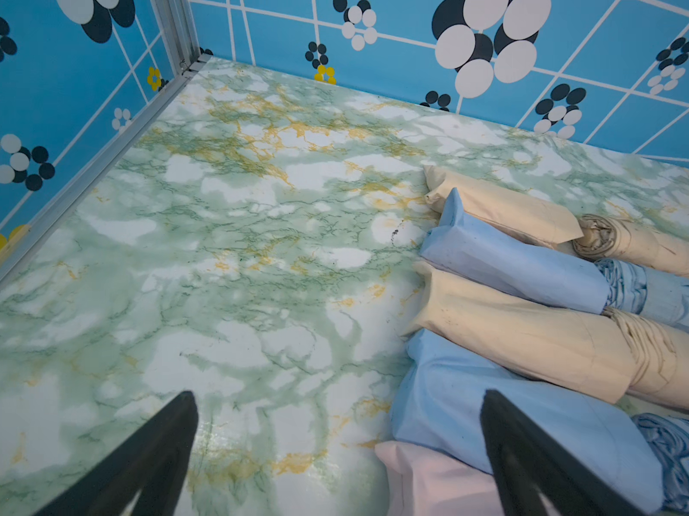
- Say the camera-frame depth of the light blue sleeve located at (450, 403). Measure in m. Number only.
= 0.204
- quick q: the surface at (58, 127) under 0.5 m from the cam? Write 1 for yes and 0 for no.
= 1
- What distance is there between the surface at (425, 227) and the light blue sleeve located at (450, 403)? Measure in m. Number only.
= 0.181
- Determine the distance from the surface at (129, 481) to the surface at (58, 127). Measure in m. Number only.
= 0.404
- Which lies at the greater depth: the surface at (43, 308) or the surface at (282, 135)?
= surface at (282, 135)
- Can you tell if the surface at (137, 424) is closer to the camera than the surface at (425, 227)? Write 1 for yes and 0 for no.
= 1
